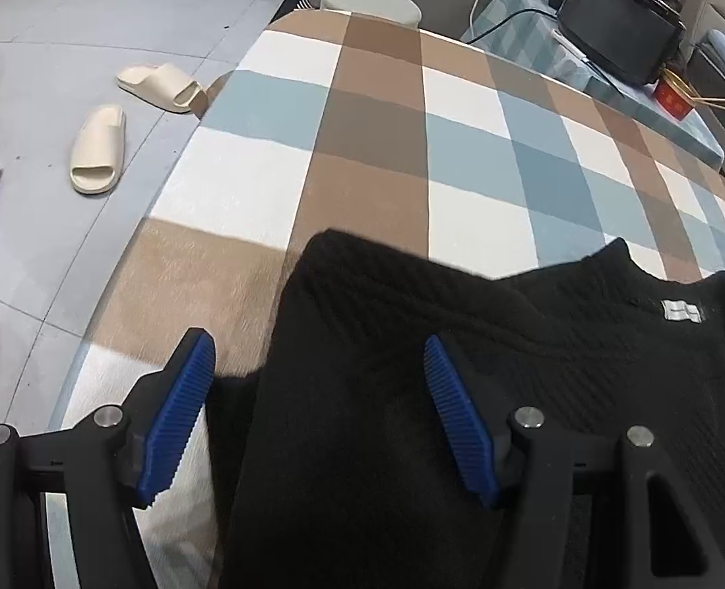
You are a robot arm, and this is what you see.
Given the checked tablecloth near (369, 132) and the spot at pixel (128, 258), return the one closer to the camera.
The spot at pixel (128, 258)
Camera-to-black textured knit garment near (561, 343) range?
20.0 cm
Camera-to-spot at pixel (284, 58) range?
28.0 cm
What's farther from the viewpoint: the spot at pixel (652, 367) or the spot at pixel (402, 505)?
The spot at pixel (652, 367)
